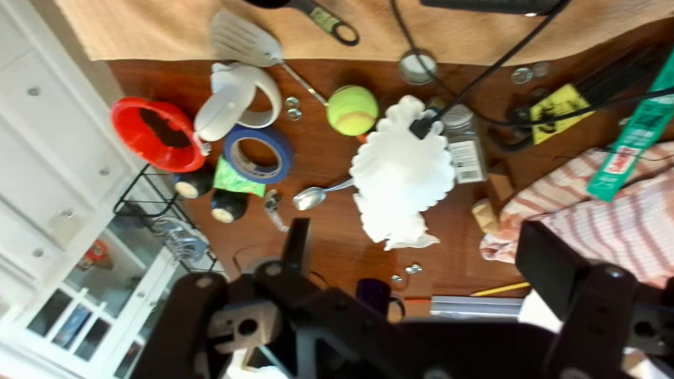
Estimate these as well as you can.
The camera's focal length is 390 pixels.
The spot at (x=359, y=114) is 54 mm above the work surface.
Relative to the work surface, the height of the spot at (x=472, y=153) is 39 mm.
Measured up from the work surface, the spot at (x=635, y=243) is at 57 mm.
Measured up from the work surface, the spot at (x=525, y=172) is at 0 mm.
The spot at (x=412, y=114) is 20 mm above the work surface.
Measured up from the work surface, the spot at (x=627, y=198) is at 19 mm.
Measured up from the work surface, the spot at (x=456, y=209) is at 0 mm.
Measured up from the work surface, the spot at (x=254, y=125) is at 31 mm.
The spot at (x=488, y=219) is 20 mm above the work surface.
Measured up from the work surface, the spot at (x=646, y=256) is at 68 mm.
